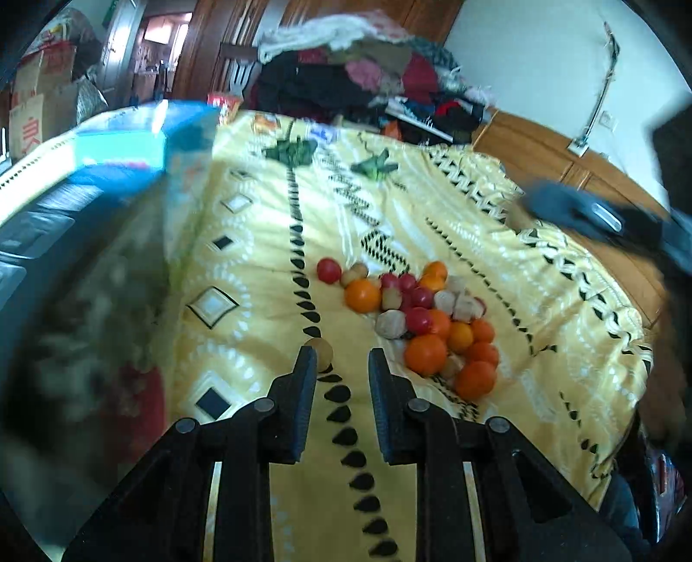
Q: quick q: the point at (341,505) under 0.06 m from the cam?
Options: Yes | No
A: No
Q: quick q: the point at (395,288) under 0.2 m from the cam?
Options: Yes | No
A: No
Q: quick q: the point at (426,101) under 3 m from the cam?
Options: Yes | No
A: Yes
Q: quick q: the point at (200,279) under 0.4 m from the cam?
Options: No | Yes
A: Yes
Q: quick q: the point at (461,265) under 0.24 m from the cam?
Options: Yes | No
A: No
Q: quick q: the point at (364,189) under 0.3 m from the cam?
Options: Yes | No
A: No
